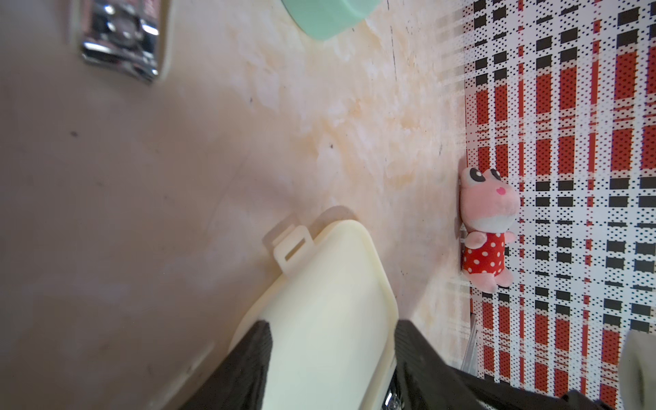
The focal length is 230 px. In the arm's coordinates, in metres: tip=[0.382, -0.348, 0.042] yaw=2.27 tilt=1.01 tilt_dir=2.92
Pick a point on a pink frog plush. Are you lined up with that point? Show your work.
Pink frog plush: at (488, 198)
Going straight down, the gripper lands at: (295, 319)
Offset right in the image ≈ 0.380 m
Offset up in the image ≈ 0.075 m
Image right, in the arm's axes = (cos(yaw), sin(yaw)) = (cos(2.27), sin(2.27)) = (-0.644, 0.765)
Image up, in the arm's axes = (-sin(yaw), cos(yaw)) = (-0.765, -0.644)
Move = offset right × image right + offset up × image up = 0.380 × (-0.644, 0.765) + 0.075 × (-0.765, -0.644) = (-0.302, 0.242) m
New position = tip + move = (0.382, -0.348) + (-0.302, 0.242) = (0.080, -0.106) m
Length of the move = √((-0.302)² + 0.242²) = 0.387 m
Lined up (within 0.02 m)? 0.387 ≥ 0.02, so no
